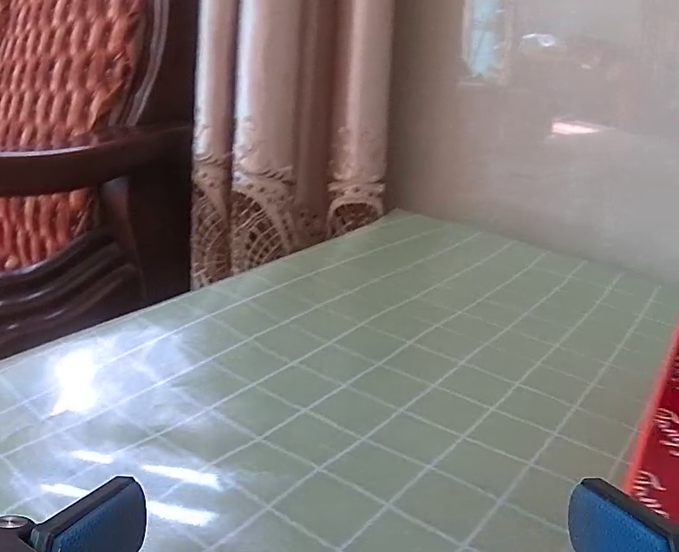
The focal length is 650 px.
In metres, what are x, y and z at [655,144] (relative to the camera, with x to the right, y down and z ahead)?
(0.282, -0.123, 0.528)

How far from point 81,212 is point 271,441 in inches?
21.64

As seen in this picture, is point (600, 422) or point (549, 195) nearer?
point (600, 422)

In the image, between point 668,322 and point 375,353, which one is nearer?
point 375,353

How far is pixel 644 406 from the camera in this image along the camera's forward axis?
0.324 meters

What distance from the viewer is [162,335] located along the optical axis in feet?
1.210

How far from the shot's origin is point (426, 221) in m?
0.627

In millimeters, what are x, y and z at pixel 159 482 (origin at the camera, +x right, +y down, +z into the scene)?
(-74, 84, 250)

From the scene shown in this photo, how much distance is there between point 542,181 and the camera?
60.7 centimetres

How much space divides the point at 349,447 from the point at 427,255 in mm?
274

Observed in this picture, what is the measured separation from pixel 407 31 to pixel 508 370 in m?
0.437

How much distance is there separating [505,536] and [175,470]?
138 mm

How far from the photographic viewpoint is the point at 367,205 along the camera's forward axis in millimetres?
672

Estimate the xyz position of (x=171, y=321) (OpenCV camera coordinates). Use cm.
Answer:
(-10.3, 2.7, 38.6)

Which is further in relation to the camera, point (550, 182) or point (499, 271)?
point (550, 182)

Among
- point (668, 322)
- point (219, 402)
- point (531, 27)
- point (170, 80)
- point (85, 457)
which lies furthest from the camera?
point (170, 80)

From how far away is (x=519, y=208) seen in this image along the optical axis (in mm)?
627

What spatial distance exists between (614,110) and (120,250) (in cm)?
55.9

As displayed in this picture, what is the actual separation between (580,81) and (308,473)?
0.463 meters

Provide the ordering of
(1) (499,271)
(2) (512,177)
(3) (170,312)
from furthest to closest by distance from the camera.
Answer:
(2) (512,177) → (1) (499,271) → (3) (170,312)

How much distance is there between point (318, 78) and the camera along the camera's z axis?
643 mm

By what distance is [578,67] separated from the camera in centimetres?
55.5

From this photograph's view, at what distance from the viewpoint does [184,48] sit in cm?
70.5
